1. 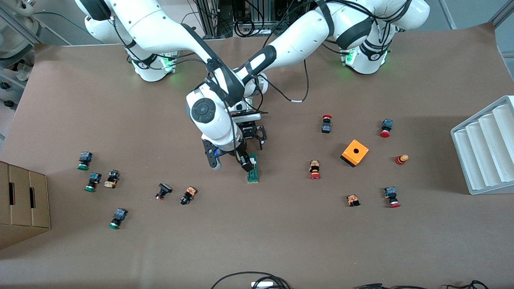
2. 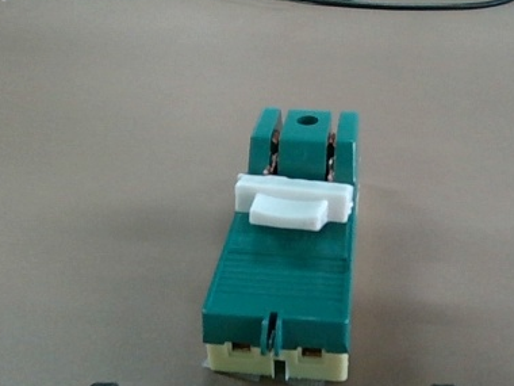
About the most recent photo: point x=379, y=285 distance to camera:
20 cm
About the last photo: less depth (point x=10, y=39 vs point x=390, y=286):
point x=390, y=286
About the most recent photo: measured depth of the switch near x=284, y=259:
17 cm
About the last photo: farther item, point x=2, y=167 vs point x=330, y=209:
point x=2, y=167
